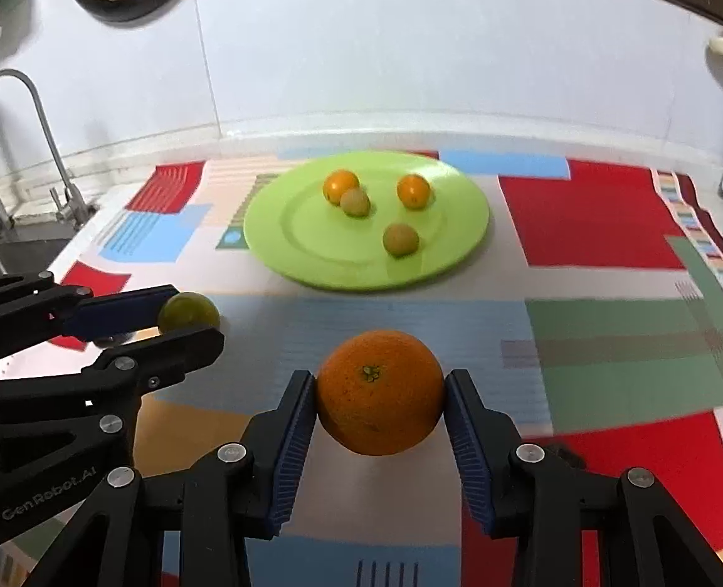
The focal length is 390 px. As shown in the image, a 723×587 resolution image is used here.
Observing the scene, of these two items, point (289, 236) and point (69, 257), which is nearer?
point (289, 236)

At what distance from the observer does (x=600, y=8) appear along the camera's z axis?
10.70 inches

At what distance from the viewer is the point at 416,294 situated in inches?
10.99

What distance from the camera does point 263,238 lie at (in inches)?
12.43

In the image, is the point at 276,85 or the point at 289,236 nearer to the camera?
the point at 289,236

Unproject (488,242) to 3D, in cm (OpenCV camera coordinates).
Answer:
(10.9, -4.3, 31.8)

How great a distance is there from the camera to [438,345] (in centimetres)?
24.5

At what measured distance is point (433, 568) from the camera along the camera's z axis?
5.82 inches

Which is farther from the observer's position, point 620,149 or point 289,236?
point 620,149

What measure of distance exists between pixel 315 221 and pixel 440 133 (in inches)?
7.11

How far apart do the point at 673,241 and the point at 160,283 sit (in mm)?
504

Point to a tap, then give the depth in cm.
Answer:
(70, 201), 41.4 cm

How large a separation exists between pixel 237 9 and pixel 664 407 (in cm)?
53.5

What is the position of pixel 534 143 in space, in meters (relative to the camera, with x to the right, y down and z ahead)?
(0.200, -0.172, 0.391)

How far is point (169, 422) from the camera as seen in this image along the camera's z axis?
0.21 metres

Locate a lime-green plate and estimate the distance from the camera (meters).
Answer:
[306,246], 0.322 meters

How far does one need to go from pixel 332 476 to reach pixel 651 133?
1.703 feet

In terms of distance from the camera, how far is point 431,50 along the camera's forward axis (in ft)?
1.14

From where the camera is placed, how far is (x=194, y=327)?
5.46 inches
